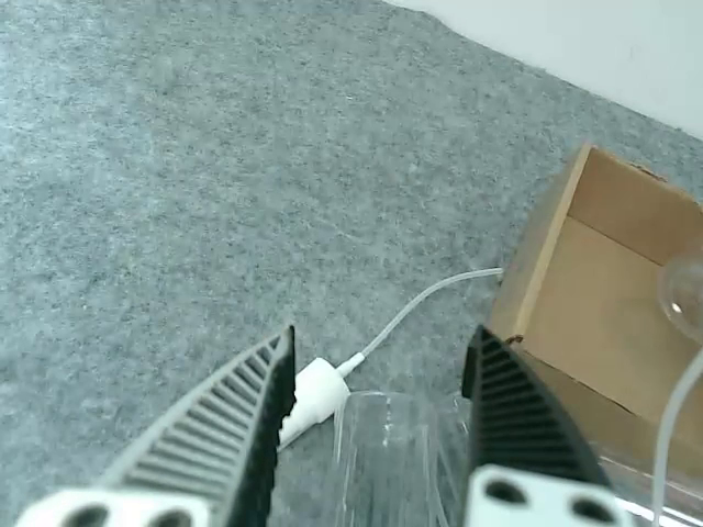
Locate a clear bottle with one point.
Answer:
(390, 450)

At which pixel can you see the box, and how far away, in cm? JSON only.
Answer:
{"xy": [615, 286], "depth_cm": 27.5}

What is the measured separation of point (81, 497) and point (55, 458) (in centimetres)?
14.2

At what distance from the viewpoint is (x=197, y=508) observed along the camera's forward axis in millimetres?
72

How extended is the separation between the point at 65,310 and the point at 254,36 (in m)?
0.21

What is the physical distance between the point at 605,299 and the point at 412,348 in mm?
118

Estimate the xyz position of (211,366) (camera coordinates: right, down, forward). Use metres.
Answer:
(-0.059, 0.042, 0.213)

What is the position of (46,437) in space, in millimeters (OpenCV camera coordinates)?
(-116, 65, 191)

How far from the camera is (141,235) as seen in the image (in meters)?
0.24

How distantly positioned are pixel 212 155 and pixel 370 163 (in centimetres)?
8.7

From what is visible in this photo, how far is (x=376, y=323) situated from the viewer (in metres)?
0.23

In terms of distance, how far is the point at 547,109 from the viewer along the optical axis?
328 millimetres

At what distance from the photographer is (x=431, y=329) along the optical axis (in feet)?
0.78

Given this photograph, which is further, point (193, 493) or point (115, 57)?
point (115, 57)

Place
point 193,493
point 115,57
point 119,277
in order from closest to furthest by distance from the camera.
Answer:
point 193,493 → point 119,277 → point 115,57

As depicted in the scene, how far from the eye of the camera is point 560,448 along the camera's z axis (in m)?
0.09

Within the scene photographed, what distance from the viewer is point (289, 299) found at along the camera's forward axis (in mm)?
233

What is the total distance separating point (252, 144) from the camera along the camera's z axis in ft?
0.90

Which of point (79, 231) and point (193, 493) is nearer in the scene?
point (193, 493)
